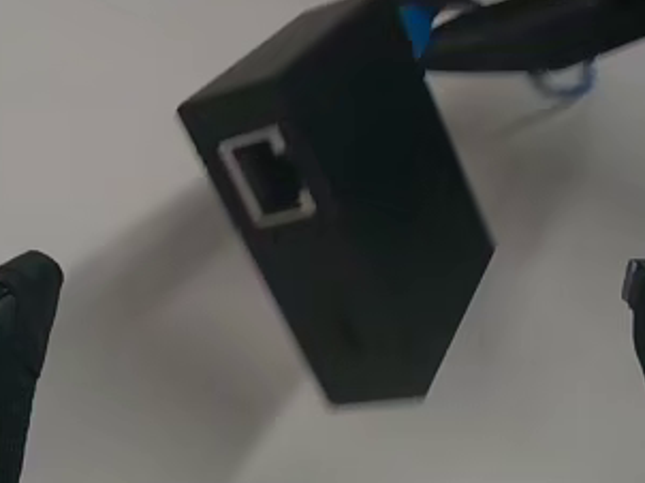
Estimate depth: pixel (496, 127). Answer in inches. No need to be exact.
I'd say 14 inches.
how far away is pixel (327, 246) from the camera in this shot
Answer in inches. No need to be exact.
It's roughly 6 inches from the lens.
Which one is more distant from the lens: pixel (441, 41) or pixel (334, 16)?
Pixel (441, 41), it's more distant.
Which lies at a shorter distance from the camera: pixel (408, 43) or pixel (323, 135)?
The closer one is pixel (323, 135).
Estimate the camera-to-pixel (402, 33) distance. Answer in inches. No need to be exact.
Looks like 6 inches.
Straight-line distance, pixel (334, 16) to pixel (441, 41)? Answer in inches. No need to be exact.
About 2 inches, straight-line.
